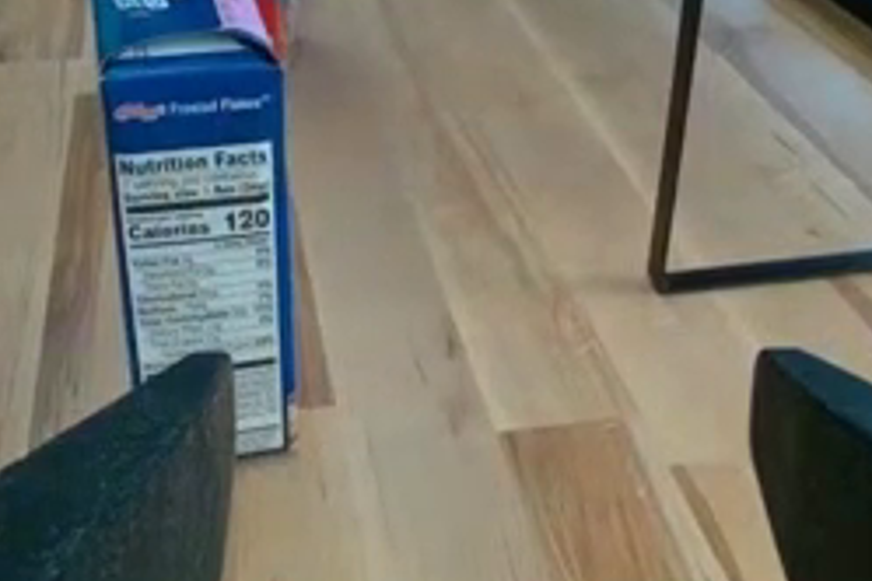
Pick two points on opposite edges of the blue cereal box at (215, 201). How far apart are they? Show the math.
Real size ≈ 4.0 cm
Endpoints: (113, 211), (284, 196)
Size in pixels = √((284 - 113)² + (211 - 196)²) = 172 px
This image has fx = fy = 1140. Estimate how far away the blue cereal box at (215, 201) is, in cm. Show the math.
Distance = focal length · real size / size in pixels = 1140 · 4.0 / 172 = 26.5 cm
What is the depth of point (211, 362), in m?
0.104
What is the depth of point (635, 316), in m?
0.379
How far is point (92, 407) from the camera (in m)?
0.336
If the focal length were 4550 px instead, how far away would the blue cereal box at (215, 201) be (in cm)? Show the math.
Distance = focal length · real size / size in pixels = 4550 · 4.0 / 172 = 105.8 cm
